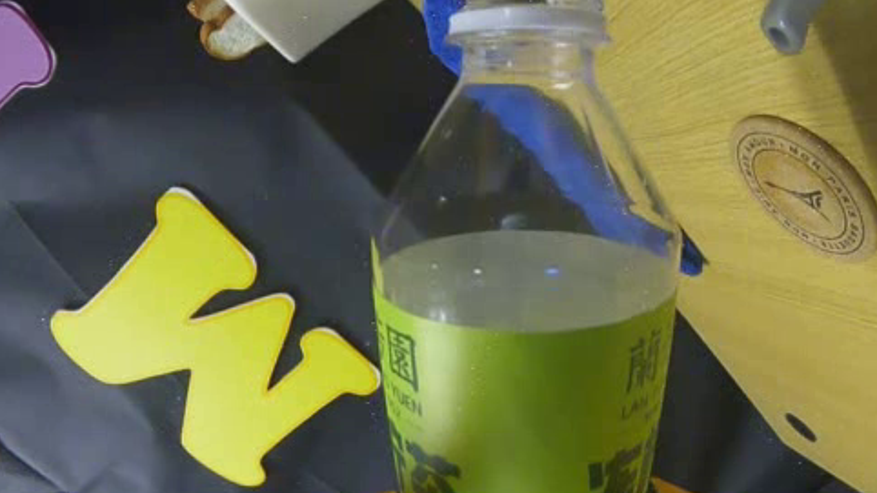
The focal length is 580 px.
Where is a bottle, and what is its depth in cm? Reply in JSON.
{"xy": [526, 228], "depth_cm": 8.8}
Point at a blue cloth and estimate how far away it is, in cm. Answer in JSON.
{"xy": [519, 110], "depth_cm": 9.4}
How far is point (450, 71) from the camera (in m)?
0.572
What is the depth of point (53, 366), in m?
0.579
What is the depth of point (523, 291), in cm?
8.7
